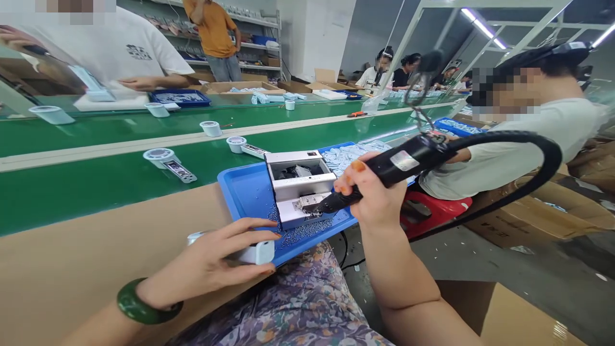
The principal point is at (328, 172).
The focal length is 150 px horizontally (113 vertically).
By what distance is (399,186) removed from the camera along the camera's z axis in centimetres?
17.1

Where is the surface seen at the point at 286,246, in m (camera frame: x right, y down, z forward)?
(-0.085, 0.200, 0.311)

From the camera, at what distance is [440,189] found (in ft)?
2.704

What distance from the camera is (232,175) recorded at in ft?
1.389

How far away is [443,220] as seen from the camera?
2.933 feet

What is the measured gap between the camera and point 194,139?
0.518 m

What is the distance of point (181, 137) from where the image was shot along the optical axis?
0.513 metres

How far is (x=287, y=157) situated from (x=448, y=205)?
1.064 metres

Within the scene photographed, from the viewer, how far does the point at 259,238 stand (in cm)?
20.9

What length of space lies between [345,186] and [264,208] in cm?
27.9

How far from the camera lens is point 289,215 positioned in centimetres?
29.3

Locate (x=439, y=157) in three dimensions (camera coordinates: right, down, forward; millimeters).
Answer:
(90, -17, 122)

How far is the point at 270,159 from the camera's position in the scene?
0.314 metres

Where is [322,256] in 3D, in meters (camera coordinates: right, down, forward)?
(-0.017, 0.317, 0.437)
